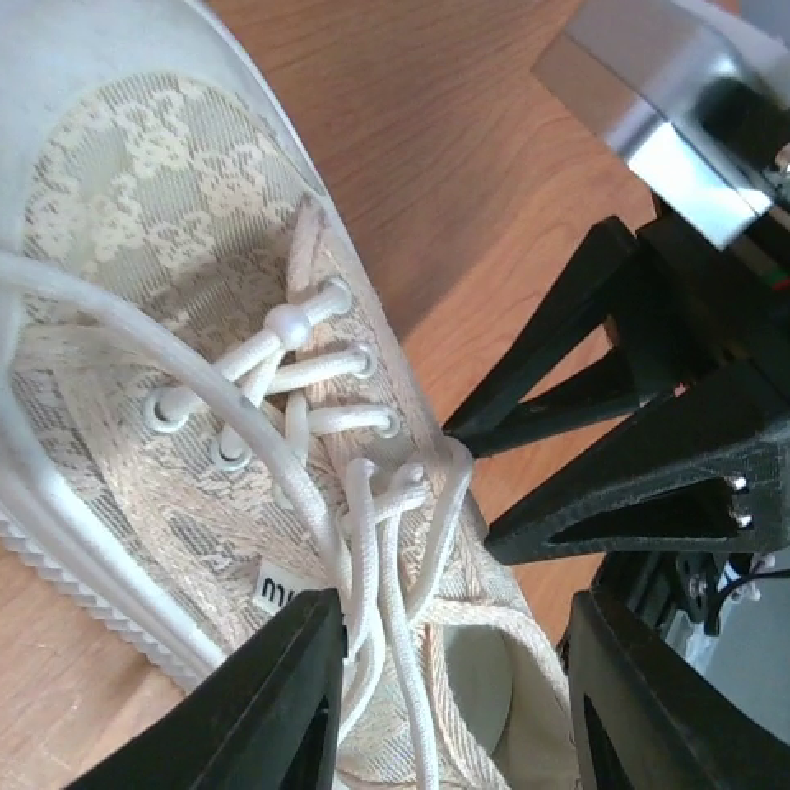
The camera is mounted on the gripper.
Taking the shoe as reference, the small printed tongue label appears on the right side in the photo.
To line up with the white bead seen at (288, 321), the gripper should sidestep left.
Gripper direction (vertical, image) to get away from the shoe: down.
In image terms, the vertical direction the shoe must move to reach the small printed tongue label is down.
